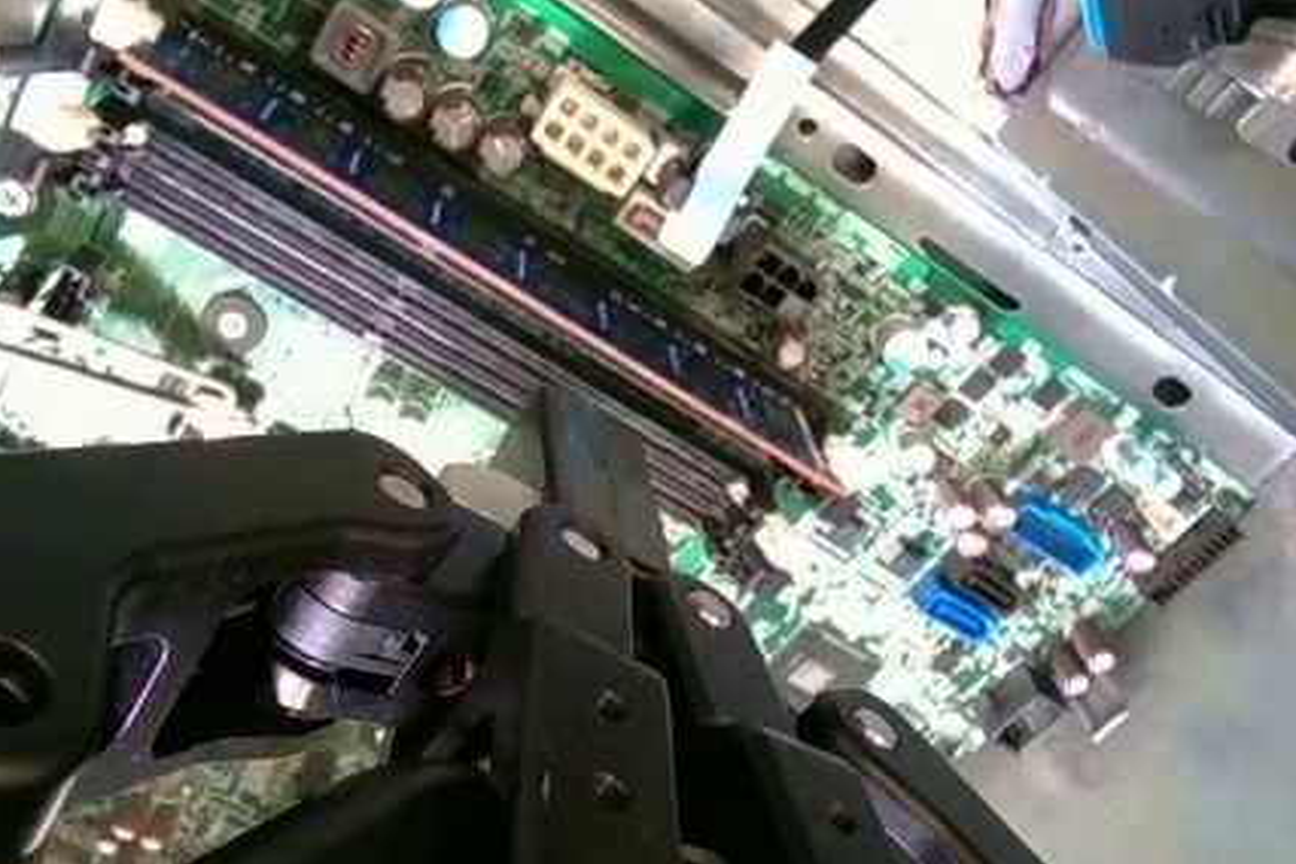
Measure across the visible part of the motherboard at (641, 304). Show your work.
True size ≈ 24.4 cm
Edges: (26, 100), (1250, 507)
Size in pixels = √((1250 − 26)² + (507 − 100)²) = 1290 px
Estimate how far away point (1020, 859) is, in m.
0.106
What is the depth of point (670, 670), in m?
0.112
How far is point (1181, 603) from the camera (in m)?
0.256
